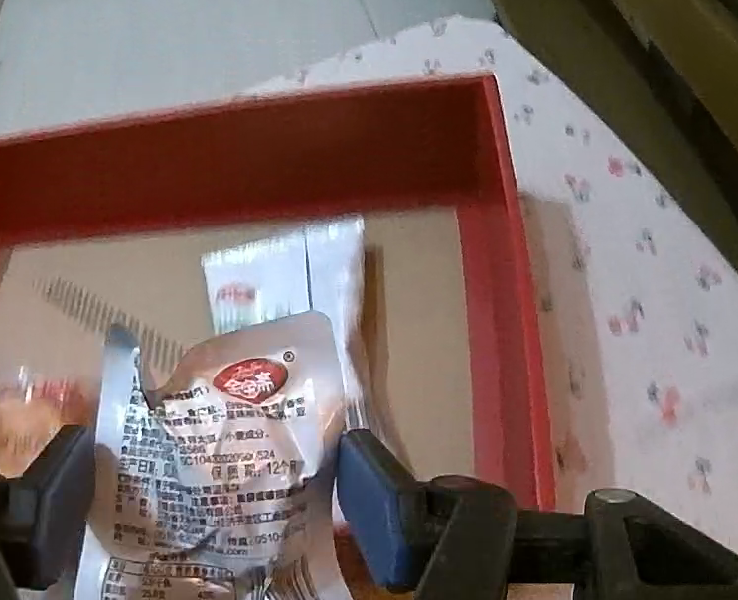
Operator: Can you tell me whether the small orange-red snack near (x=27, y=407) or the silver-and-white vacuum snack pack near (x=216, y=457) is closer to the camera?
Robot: The silver-and-white vacuum snack pack
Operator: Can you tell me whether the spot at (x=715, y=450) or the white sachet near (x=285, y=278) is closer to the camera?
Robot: The spot at (x=715, y=450)
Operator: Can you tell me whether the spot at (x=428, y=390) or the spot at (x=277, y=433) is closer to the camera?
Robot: The spot at (x=277, y=433)
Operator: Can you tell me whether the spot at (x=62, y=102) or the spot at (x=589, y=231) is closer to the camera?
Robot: The spot at (x=589, y=231)
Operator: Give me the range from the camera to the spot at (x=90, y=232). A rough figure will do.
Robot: 37 centimetres
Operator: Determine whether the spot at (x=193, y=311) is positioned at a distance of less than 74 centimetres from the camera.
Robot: Yes
